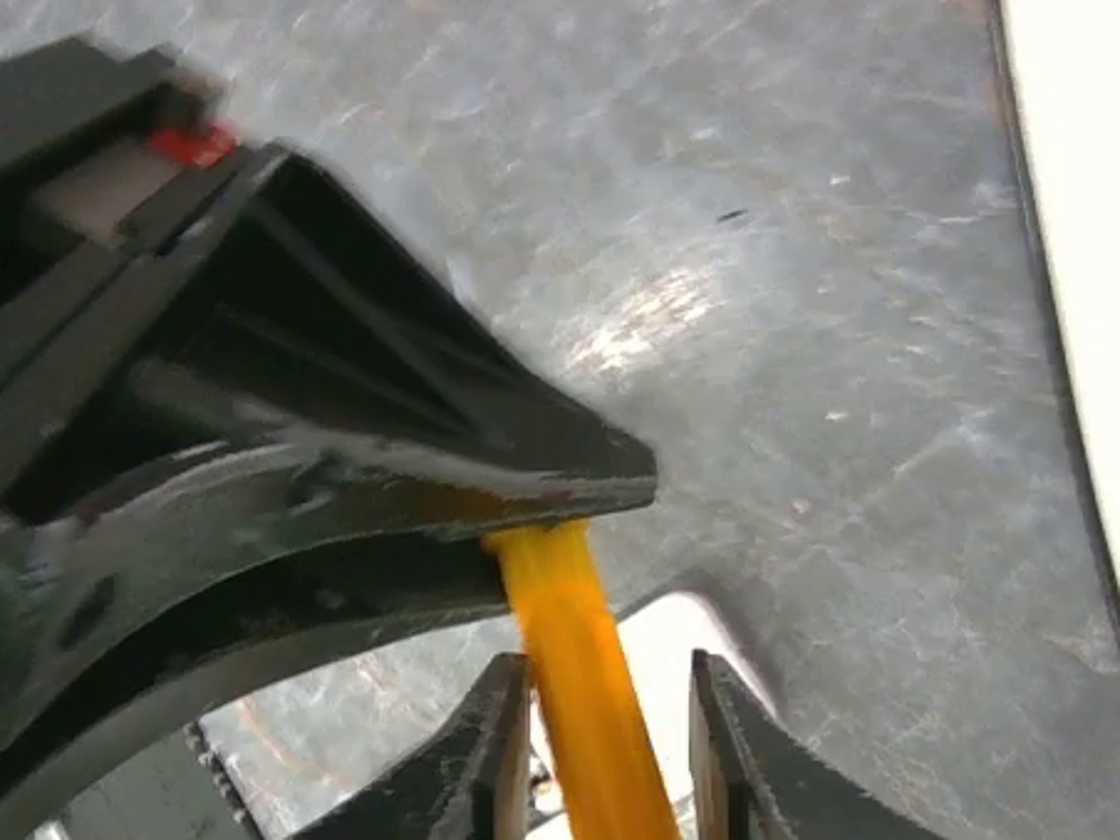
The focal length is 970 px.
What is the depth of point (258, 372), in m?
0.124
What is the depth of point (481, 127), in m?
0.278
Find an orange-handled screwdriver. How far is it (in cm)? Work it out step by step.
Location: (615, 799)
Edges: (554, 754), (645, 728)
Size in pixels = sqrt((645 - 554)^2 + (754 - 728)^2) = 95 px
Actual size ≈ 1.4 cm
Distance from the camera = focal length * actual size / size in pixels = 970 * 1.4 / 95 = 14.3 cm
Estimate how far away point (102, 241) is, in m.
0.103
